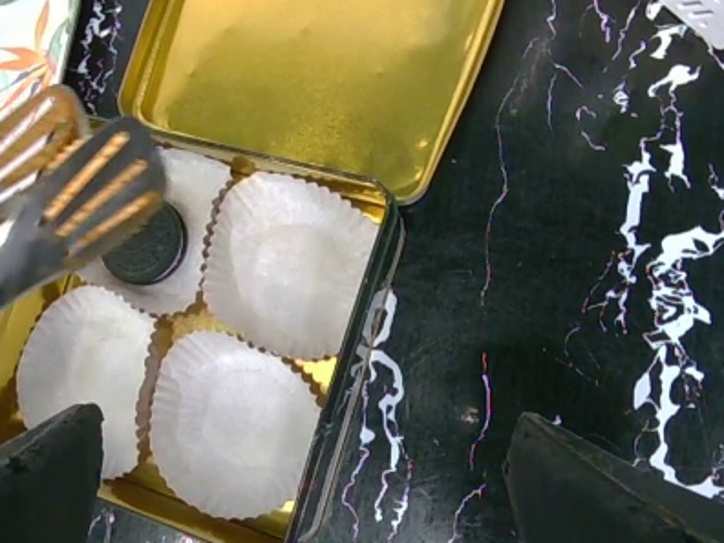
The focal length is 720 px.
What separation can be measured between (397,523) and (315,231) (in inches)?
5.70

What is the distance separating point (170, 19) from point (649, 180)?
258mm

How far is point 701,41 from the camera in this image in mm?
346

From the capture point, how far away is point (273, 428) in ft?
1.11

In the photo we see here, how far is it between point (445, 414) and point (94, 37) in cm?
28.3

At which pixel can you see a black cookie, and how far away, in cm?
(149, 249), 35.6 cm

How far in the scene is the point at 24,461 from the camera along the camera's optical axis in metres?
0.11

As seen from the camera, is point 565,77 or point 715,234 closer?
point 715,234

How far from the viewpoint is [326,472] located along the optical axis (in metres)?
0.31

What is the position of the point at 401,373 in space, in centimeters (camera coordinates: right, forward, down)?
(1.8, 34.2, 4.9)

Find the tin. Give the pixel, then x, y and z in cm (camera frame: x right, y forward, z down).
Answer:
[357,368], at (-0.2, 32.1, 4.4)

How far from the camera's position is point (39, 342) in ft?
1.16

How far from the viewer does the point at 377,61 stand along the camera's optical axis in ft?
1.21

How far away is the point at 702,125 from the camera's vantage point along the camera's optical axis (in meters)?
0.34

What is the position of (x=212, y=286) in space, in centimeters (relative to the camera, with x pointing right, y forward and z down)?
(-7.1, 33.6, 0.7)

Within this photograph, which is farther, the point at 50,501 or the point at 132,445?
the point at 132,445

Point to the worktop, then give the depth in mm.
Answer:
(664,311), 328 mm

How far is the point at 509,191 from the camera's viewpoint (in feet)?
1.14

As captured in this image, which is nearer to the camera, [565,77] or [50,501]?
[50,501]

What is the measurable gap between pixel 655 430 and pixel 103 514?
0.27m

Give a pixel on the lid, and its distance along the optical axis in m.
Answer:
(335, 17), 0.377 m
